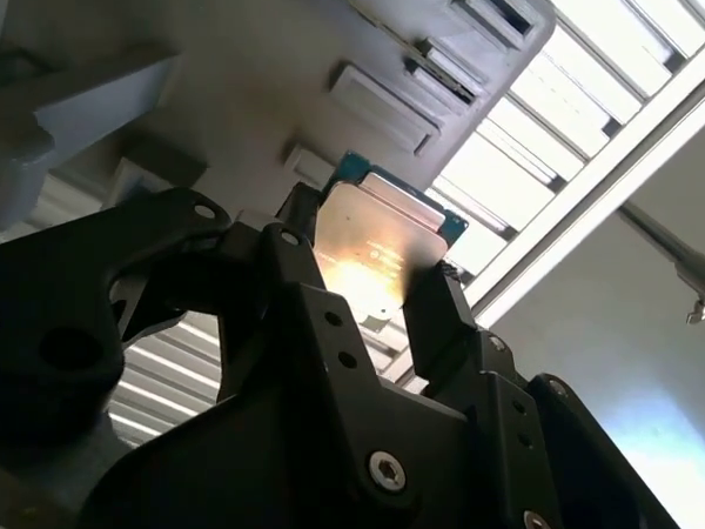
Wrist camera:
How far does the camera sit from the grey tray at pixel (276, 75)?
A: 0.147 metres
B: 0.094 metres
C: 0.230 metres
C
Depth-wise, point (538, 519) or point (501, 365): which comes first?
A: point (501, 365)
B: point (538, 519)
B
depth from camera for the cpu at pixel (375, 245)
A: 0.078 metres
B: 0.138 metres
B
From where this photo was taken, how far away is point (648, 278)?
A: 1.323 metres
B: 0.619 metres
A
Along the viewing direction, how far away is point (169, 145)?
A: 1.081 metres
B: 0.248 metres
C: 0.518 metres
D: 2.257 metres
B
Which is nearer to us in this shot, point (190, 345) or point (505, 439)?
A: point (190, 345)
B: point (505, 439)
B
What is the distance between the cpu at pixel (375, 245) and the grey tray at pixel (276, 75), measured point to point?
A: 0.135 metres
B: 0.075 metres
A
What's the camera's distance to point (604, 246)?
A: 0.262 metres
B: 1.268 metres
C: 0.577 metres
B
